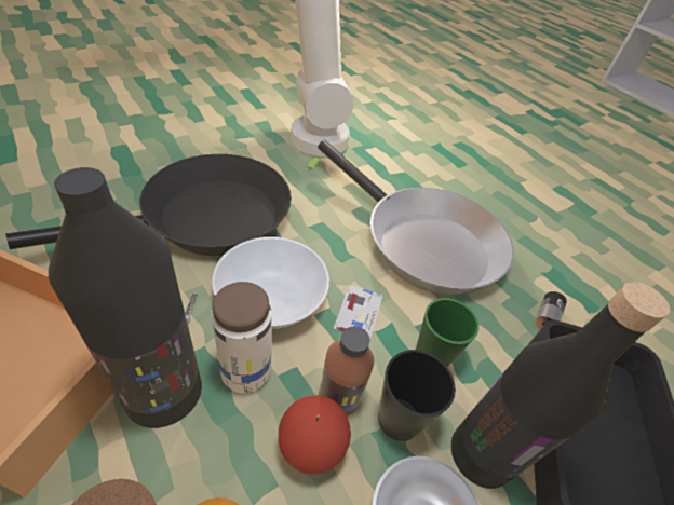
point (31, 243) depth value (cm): 56
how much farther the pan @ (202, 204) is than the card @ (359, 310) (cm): 11
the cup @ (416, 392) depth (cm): 51
